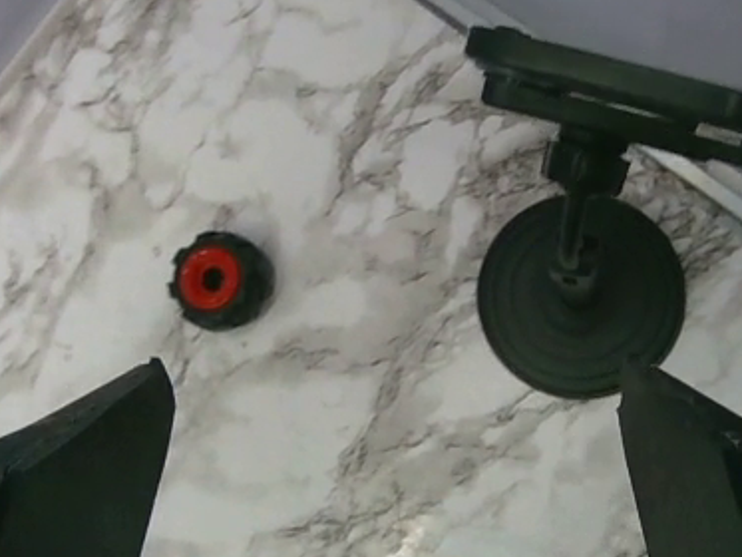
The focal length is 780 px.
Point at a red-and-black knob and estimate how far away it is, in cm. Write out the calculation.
Position in the image: (223, 277)
Opposite edges: (186, 247), (255, 316)
Size in the image = √((255 − 186)² + (316 − 247)²) = 98 px
Actual size ≈ 5.6 cm
Distance from the camera = focal length × actual size / size in the image = 780 × 5.6 / 98 = 44.6 cm
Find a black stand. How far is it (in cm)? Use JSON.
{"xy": [575, 251], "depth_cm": 27.8}
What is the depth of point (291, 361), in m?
0.463
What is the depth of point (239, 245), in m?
0.451
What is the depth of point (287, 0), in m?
0.495
